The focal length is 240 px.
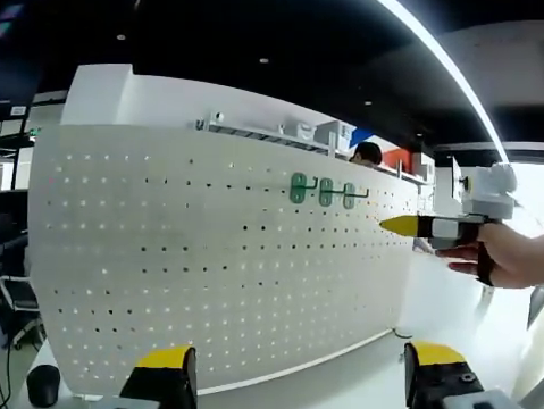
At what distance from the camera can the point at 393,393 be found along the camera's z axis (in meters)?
0.261

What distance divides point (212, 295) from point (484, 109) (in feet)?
11.871

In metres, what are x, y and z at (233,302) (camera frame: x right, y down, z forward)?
(-0.054, 0.130, 0.302)

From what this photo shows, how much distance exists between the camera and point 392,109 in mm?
3148

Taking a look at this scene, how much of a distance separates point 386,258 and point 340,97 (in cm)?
313.1

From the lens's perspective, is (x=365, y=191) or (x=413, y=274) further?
(x=413, y=274)

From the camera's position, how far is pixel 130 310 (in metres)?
0.237

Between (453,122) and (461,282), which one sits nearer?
(461,282)

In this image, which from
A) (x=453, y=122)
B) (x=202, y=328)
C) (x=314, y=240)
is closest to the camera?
(x=202, y=328)

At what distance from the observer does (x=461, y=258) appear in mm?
249

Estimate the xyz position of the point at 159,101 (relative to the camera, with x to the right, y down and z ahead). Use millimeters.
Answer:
(-1334, -1234, 2431)

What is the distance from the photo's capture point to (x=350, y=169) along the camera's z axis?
1.279 ft

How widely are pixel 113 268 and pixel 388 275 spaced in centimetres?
50.5

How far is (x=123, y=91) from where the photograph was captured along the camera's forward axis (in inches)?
80.79

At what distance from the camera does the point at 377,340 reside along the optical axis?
1.482 ft

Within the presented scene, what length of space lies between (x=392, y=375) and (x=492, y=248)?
11.60 inches

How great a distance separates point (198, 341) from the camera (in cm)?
27.7

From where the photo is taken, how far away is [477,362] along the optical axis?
276 millimetres

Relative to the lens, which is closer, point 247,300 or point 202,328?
point 202,328

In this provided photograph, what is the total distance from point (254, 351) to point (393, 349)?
1.035ft

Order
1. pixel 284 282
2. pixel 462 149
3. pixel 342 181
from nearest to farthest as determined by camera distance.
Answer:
pixel 284 282 < pixel 342 181 < pixel 462 149

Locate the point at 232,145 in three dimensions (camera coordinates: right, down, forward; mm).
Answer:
(-51, -74, 296)

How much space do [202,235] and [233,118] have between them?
2.823m
